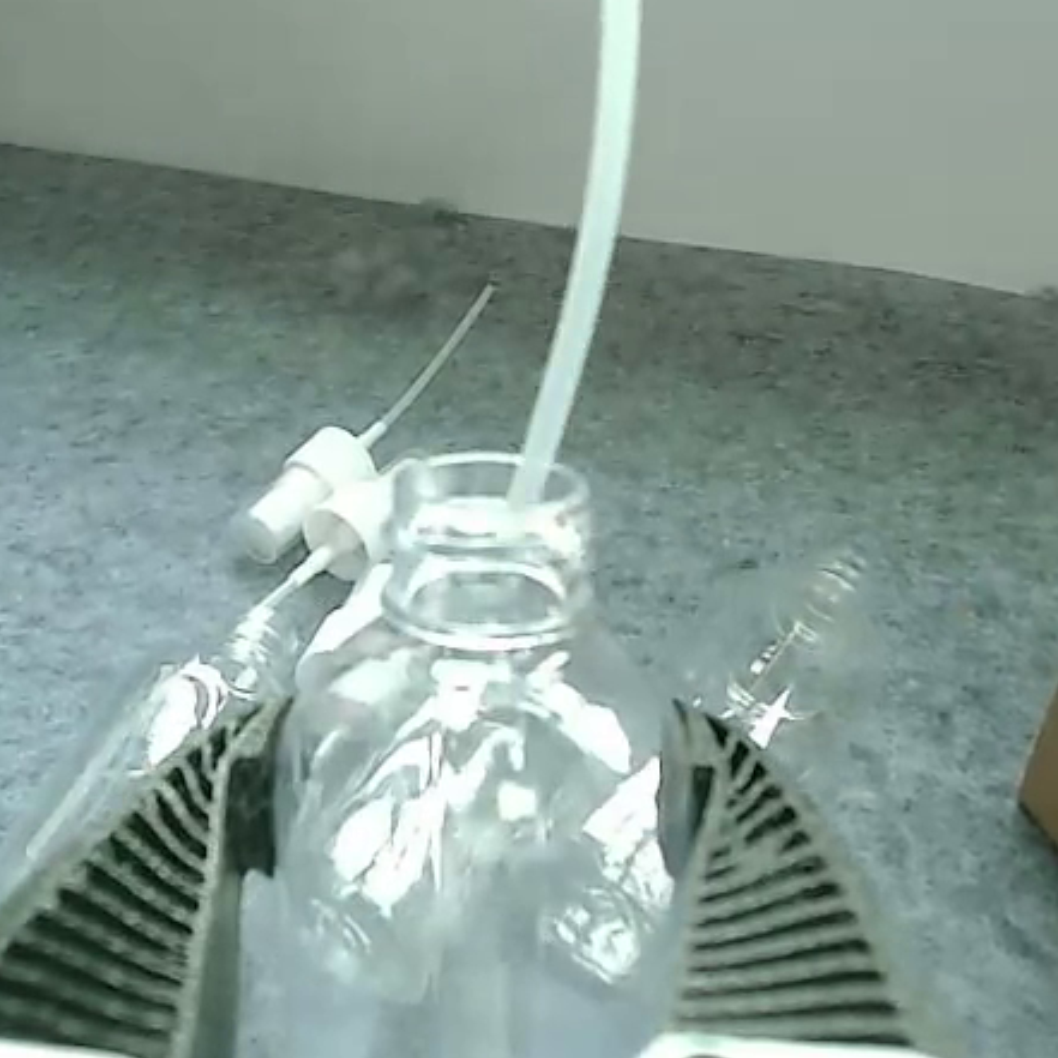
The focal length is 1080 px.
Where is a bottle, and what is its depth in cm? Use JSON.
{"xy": [454, 747], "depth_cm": 10.7}
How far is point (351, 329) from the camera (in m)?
0.399
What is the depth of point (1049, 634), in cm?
26.6
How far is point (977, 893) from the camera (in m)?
0.214
